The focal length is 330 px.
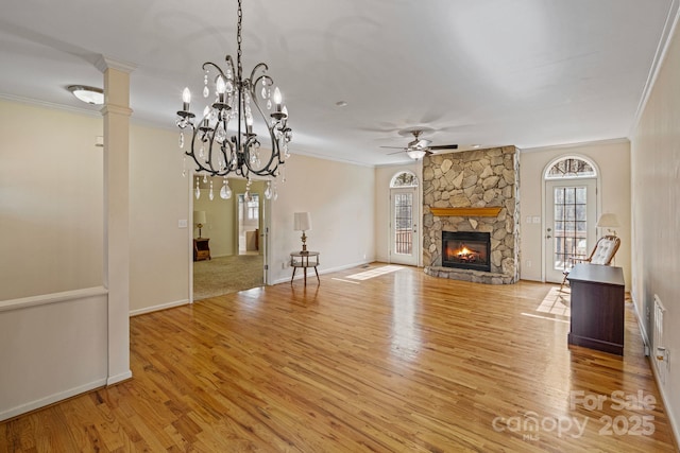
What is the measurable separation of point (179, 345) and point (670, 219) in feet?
14.5

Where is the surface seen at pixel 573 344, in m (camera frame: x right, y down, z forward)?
(2.47, 1.25, 3.44)

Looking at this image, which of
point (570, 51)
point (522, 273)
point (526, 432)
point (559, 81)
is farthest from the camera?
point (522, 273)

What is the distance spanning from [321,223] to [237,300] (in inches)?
106

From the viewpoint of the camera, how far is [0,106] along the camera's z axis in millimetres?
3447

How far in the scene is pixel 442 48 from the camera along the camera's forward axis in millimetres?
2496

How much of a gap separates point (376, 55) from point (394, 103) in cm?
116

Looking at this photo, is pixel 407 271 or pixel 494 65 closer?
pixel 494 65

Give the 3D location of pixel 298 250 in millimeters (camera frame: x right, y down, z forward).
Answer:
(-879, 512, 6816)

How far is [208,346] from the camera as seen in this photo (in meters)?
3.45

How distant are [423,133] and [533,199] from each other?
3020 millimetres

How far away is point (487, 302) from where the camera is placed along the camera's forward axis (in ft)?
16.6

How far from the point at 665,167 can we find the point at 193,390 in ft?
13.4

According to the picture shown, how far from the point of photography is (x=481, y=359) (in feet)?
10.3

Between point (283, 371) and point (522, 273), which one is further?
point (522, 273)

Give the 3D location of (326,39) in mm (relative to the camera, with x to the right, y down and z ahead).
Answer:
(-97, -1368, 2381)

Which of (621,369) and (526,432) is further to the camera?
(621,369)

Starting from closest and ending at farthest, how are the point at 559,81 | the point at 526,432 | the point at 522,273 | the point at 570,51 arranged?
the point at 526,432 → the point at 570,51 → the point at 559,81 → the point at 522,273

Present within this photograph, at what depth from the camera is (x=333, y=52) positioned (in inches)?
101

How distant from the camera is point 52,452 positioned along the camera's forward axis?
1.96m

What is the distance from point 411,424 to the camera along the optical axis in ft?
7.16

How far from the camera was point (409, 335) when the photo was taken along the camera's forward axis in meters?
3.72

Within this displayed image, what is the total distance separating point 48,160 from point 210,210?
6.26m
